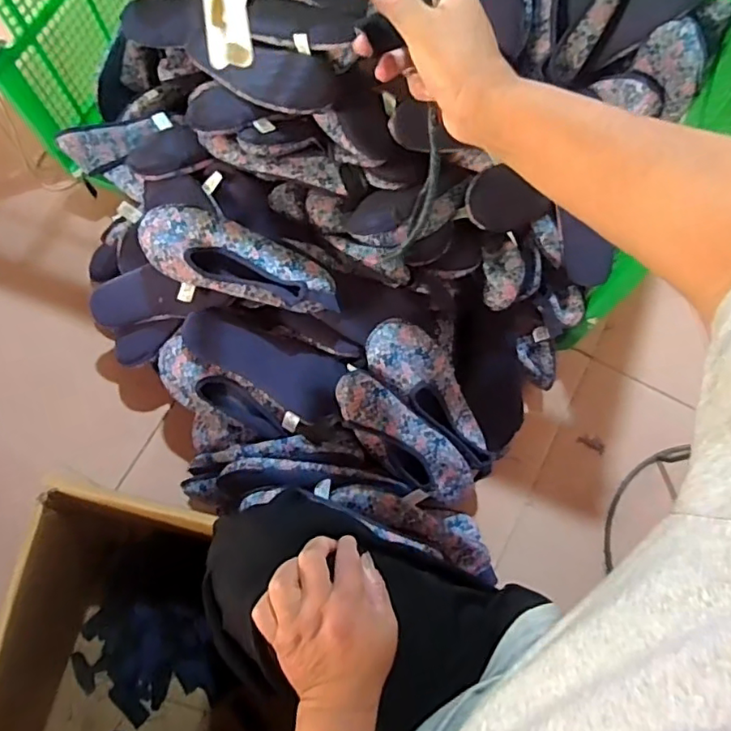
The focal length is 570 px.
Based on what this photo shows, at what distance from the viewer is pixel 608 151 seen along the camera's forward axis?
13.74 inches

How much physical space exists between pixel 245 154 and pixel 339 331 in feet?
0.93

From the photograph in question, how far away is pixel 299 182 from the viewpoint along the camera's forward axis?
84.3 centimetres

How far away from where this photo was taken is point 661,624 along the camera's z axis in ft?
0.92

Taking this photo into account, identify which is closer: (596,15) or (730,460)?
(730,460)

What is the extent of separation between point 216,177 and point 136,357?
0.30 meters

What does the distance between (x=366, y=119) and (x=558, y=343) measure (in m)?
0.46

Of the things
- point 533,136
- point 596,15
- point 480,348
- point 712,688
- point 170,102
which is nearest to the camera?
point 712,688

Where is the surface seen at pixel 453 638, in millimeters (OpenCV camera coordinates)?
(77, 238, 499)

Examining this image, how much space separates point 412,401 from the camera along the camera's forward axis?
781mm

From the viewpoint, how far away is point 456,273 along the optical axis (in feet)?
2.67

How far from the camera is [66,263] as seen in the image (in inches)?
42.44

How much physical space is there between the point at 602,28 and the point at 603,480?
66.4cm

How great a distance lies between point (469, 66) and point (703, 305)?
21.3cm

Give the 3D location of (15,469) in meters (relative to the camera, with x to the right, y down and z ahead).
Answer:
(-1.028, 0.306, 1.683)

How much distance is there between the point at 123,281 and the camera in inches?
33.56

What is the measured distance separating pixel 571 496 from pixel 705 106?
584 millimetres

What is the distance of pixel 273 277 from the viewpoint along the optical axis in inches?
29.16

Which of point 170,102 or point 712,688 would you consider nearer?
point 712,688

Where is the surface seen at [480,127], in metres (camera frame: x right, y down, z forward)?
(0.079, -0.163, 0.393)

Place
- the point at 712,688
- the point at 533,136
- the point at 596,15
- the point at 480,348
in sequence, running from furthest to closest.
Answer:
1. the point at 480,348
2. the point at 596,15
3. the point at 533,136
4. the point at 712,688

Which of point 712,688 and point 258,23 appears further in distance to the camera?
point 258,23

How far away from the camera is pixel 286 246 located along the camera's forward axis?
2.530 ft
